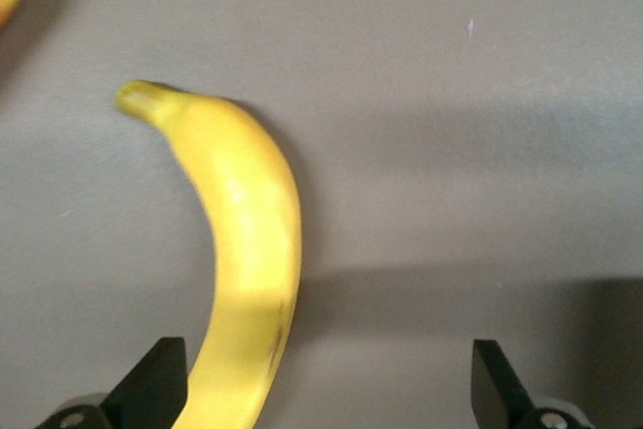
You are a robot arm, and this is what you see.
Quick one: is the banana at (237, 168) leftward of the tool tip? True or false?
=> true
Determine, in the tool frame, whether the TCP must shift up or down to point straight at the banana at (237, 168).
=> up
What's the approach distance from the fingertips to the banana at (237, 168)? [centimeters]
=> approx. 3.6 centimeters
